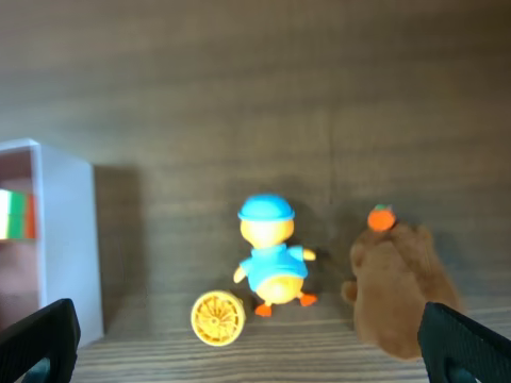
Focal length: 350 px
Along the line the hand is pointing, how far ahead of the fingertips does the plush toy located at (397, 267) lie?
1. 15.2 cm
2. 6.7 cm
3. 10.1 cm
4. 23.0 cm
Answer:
1. 15.2 cm
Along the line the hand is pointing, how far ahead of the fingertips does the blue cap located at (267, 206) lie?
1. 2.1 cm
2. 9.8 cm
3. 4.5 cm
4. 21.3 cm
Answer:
4. 21.3 cm
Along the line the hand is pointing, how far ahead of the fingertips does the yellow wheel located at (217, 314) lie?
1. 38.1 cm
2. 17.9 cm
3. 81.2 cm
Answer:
2. 17.9 cm
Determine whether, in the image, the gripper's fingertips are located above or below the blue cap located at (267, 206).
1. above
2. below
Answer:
2. below
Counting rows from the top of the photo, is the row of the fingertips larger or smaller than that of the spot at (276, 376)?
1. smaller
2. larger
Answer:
1. smaller
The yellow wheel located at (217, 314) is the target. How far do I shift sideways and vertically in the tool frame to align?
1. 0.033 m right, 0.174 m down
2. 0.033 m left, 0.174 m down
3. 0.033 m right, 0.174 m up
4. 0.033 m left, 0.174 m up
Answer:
2. 0.033 m left, 0.174 m down
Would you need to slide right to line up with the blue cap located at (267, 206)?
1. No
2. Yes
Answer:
2. Yes
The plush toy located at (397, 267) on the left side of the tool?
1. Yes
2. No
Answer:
2. No
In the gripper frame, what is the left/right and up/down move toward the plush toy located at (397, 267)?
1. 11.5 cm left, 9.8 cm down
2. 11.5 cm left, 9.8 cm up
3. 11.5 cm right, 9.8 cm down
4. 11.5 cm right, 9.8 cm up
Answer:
3. 11.5 cm right, 9.8 cm down
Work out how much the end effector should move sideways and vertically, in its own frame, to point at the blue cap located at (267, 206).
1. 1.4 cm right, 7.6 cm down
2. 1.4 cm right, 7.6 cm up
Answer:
1. 1.4 cm right, 7.6 cm down
